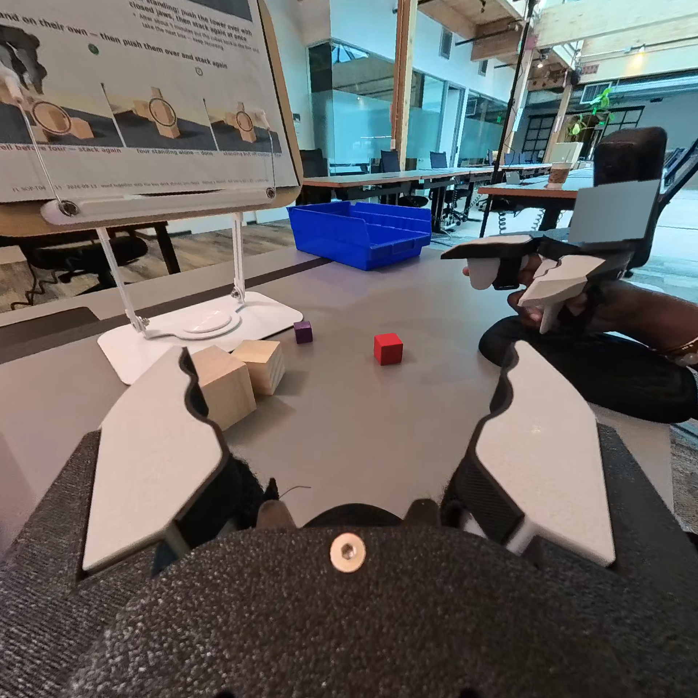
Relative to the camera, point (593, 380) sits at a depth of 27 cm.
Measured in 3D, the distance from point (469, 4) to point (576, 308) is 765 cm.
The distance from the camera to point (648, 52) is 471 cm.
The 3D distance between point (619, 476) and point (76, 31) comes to 43 cm.
